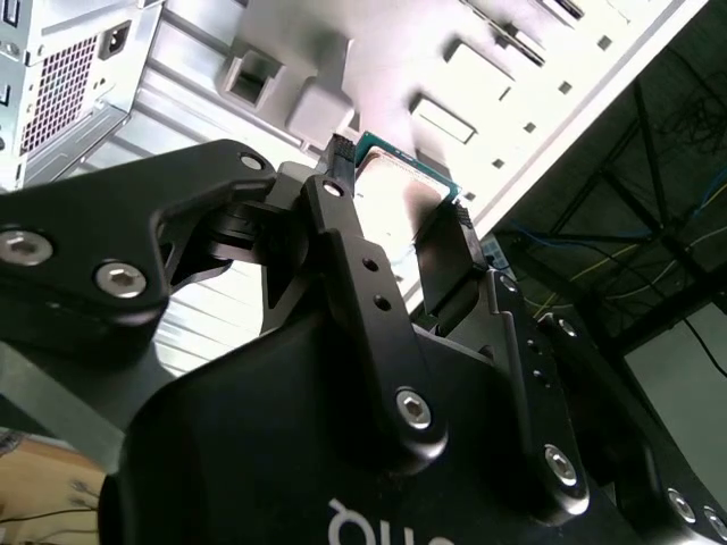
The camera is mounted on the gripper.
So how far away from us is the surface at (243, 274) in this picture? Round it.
about 19 in
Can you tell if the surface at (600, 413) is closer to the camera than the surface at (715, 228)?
yes
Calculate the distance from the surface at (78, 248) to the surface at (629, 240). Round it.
about 50 in
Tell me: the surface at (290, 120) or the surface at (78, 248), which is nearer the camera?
the surface at (78, 248)
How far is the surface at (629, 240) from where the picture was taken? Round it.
about 44 in
